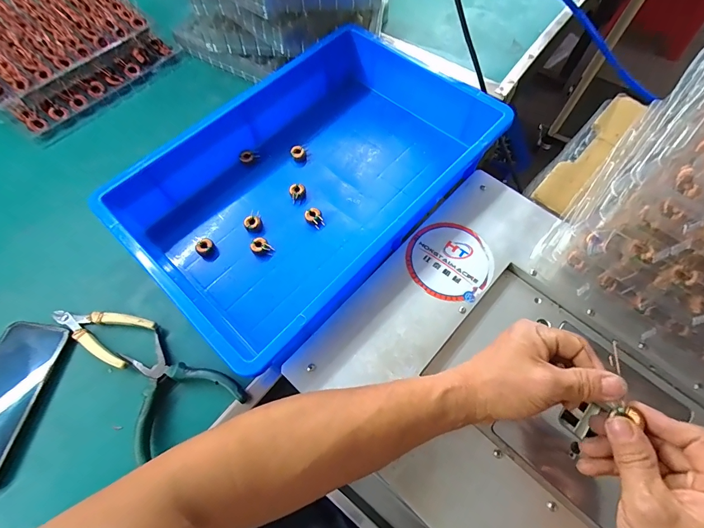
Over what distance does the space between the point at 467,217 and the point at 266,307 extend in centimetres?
26.4

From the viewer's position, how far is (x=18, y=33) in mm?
544

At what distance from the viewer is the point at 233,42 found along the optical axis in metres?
0.584

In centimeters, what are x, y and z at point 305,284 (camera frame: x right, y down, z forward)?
(-5.7, 2.6, 42.9)

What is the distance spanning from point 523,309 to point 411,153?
265mm

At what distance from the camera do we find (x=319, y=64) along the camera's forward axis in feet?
1.701

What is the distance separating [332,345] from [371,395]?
8.0 cm

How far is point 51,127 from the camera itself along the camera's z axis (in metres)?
0.533

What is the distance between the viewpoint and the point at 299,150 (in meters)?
0.507

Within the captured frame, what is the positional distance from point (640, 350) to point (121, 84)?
2.726ft

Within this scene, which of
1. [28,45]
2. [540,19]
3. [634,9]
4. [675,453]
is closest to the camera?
[675,453]

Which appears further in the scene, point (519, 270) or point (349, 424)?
point (519, 270)

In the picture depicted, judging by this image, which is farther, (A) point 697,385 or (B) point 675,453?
(A) point 697,385

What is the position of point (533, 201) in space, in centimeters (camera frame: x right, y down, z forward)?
(22.8, -7.9, 44.0)

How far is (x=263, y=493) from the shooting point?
0.841 ft

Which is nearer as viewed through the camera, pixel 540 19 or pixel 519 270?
pixel 519 270

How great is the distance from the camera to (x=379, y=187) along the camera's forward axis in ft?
1.607

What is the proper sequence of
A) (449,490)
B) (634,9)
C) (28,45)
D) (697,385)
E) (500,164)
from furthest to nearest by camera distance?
(500,164)
(634,9)
(28,45)
(697,385)
(449,490)

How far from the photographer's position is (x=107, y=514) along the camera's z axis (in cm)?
22.4

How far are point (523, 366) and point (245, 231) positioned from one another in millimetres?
346

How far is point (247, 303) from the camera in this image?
419 mm

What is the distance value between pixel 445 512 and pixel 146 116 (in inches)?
31.39

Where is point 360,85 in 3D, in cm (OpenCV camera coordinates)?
(1.3, -28.1, 55.3)
